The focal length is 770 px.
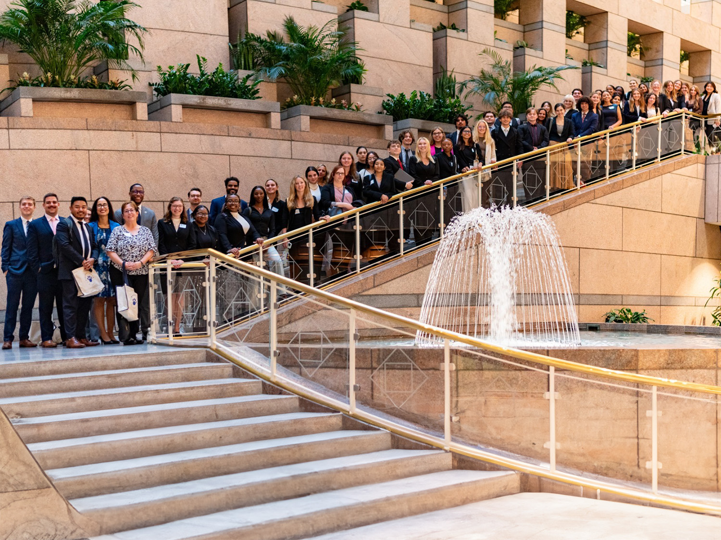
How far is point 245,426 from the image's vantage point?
707 cm

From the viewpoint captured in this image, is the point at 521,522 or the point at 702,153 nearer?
the point at 521,522

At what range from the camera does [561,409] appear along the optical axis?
273 inches

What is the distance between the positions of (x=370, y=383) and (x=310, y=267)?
342 cm

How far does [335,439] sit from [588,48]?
74.6ft

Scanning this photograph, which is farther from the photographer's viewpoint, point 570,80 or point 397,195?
point 570,80

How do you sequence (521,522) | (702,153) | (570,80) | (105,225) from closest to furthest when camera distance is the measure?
(521,522)
(105,225)
(702,153)
(570,80)

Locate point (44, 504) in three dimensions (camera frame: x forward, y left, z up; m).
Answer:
(5.01, 2.07, -1.54)

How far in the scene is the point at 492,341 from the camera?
11.1 metres

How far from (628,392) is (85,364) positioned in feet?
17.6

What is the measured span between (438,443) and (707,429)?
8.00 feet

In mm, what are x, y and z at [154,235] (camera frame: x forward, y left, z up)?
(10422, 2812, 465)

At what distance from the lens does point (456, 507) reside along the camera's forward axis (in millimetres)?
6543

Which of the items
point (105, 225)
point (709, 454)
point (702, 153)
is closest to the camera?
point (709, 454)

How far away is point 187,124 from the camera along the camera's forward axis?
1409 centimetres

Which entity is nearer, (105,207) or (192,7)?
(105,207)

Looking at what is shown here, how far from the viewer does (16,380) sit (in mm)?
7258

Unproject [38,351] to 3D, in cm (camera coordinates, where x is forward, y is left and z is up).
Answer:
(909, 383, -96)

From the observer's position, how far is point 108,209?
1009 centimetres

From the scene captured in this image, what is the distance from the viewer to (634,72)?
27.9m

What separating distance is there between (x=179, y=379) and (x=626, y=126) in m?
10.6

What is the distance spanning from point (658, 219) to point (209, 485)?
39.6 feet

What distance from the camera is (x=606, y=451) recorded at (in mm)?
7078
